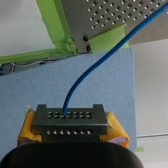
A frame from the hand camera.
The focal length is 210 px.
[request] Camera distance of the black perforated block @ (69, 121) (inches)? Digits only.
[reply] 4.5
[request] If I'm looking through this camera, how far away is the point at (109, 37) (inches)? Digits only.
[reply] 17.6
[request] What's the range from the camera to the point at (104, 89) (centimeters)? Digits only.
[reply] 57.8
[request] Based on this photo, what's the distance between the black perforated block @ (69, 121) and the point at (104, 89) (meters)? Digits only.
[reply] 0.469
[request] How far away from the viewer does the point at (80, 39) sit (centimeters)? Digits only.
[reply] 45.8
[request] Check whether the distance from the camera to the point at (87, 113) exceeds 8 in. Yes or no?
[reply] no
